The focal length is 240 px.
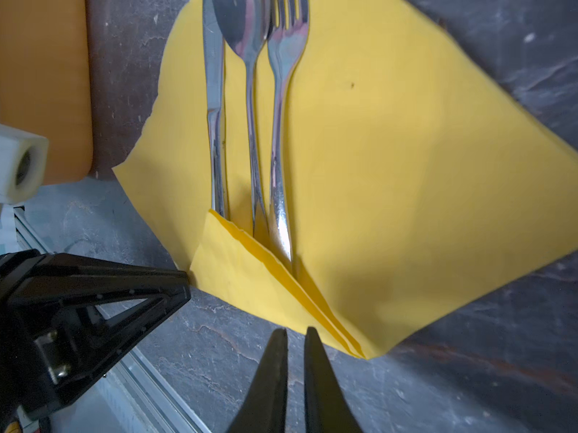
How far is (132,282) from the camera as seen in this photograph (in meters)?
0.148

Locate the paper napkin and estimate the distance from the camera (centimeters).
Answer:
(404, 169), 9.1 centimeters

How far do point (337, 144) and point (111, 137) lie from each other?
22.7 cm

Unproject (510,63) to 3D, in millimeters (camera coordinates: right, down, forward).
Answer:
(69, -44, 71)

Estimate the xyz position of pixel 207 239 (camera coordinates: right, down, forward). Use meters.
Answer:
(-0.049, 0.012, 0.148)

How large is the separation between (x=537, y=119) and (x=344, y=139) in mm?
60

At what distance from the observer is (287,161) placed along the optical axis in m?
0.119

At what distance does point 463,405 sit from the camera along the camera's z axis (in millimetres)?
94

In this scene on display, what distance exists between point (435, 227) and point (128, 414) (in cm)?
37.7

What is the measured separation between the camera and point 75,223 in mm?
315

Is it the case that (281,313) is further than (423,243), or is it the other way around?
(281,313)

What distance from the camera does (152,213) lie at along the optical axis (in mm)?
196

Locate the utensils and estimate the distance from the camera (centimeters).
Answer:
(245,37), 12.2 centimeters

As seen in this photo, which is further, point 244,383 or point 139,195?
point 139,195

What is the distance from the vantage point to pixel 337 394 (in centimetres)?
6.6

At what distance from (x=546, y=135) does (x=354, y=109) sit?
60mm

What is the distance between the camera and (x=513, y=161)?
0.074 m

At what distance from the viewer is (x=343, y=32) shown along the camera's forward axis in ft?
0.312
